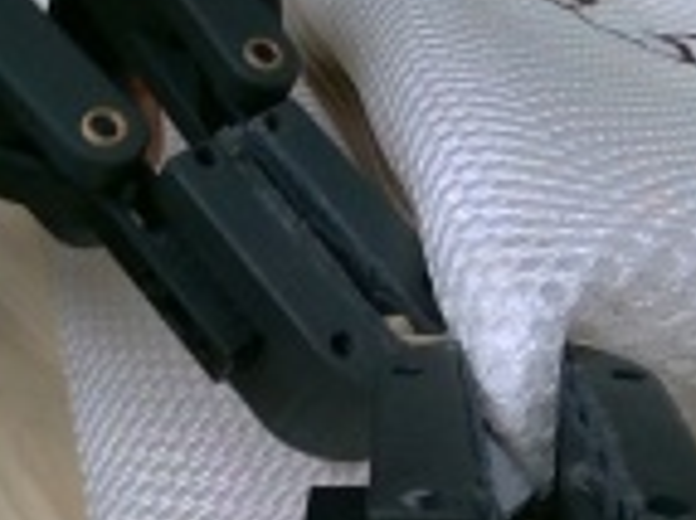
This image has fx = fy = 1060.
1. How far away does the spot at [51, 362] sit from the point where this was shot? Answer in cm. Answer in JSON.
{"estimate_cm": 23.2}
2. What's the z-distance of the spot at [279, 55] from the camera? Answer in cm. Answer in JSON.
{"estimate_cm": 14.2}
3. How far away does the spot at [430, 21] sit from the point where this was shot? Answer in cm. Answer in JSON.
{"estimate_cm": 19.3}
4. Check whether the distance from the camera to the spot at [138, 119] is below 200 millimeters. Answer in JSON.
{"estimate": true}
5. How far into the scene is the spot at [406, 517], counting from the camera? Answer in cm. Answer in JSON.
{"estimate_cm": 7.3}
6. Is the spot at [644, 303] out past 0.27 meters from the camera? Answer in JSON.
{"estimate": false}
